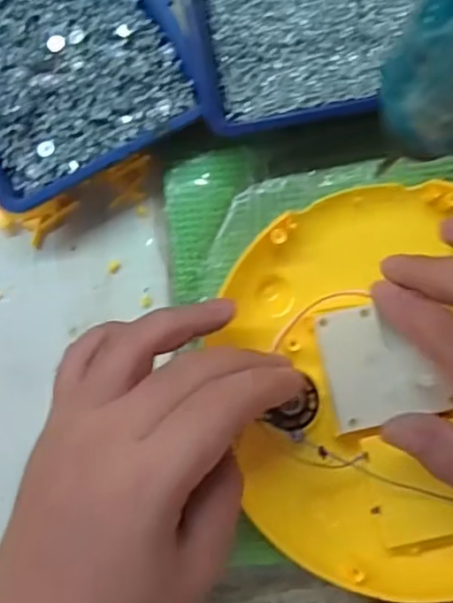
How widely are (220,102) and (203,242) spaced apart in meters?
0.074

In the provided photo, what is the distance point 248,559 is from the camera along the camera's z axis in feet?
1.135

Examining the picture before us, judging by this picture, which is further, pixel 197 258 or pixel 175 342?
pixel 197 258

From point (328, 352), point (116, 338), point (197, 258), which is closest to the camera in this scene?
point (116, 338)

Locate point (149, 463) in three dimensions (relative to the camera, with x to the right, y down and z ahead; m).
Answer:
(-0.028, 0.058, 0.249)

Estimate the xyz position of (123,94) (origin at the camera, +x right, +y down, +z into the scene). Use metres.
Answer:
(-0.053, -0.107, 0.324)

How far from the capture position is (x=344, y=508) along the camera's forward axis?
0.328 metres

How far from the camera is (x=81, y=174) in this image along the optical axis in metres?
0.327

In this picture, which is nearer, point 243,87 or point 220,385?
point 220,385

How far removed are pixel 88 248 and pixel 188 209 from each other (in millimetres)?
60

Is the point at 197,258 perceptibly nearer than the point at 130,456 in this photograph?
No

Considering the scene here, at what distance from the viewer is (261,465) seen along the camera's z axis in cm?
32.7

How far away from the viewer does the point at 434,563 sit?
318mm

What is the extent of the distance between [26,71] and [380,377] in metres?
0.232

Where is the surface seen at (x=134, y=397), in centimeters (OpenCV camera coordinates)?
(-3.6, 3.7, 26.5)

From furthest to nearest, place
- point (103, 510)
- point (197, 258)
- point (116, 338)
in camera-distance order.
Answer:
point (197, 258)
point (116, 338)
point (103, 510)

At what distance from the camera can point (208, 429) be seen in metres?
0.253

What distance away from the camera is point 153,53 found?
32.0 cm

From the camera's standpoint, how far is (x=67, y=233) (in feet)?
1.170

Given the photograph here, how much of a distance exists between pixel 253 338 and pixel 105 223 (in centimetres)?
10.5

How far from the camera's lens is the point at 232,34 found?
0.318m

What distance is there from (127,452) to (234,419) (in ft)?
0.137
